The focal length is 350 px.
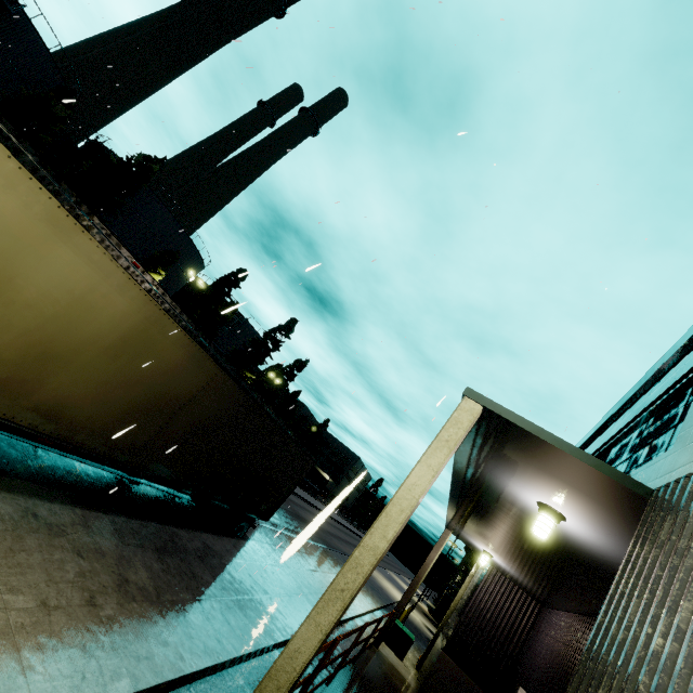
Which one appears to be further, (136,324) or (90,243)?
(136,324)

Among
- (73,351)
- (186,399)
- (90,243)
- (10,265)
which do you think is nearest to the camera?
(10,265)

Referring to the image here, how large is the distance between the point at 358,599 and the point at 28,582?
1848cm

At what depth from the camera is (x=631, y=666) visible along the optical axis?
2.20m

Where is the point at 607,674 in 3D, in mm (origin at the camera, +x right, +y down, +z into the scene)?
(1803, 2258, 2389)

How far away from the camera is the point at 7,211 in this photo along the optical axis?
3.80 metres

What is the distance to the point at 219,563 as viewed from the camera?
882 centimetres

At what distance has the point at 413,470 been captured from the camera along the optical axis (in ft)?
13.2

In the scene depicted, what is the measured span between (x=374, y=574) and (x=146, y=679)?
35979 millimetres

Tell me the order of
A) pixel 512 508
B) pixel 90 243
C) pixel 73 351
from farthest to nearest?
pixel 512 508 → pixel 73 351 → pixel 90 243

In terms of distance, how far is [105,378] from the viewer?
5.54 meters

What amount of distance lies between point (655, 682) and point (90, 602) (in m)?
6.05

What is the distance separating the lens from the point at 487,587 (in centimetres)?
1305

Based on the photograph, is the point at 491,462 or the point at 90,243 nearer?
the point at 90,243

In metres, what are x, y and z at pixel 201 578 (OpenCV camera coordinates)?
(-3.13, 5.03, 7.50)

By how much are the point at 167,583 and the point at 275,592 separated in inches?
190

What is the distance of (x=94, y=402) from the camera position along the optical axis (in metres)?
5.59

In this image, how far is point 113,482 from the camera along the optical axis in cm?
808

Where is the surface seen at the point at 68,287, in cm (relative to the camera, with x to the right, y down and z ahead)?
(-367, -78, 457)

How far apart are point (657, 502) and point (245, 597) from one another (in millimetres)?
8737

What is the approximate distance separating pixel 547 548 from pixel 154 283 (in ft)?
28.4

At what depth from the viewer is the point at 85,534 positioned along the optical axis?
5.75 m
